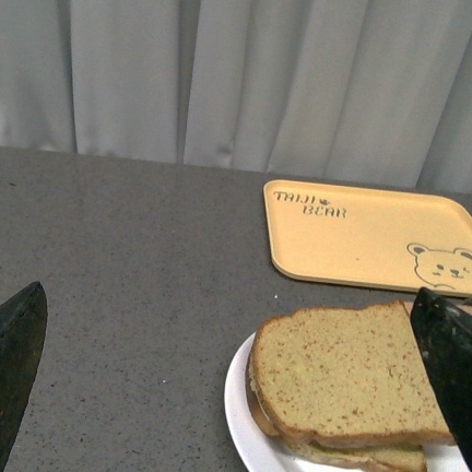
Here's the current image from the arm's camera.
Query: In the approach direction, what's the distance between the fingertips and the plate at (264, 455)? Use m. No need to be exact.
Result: 0.11 meters
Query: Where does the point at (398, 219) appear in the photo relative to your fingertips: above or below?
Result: above
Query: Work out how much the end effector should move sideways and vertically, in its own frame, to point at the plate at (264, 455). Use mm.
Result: right by 48 millimeters / down by 240 millimeters
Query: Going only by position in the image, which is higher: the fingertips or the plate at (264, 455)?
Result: the fingertips
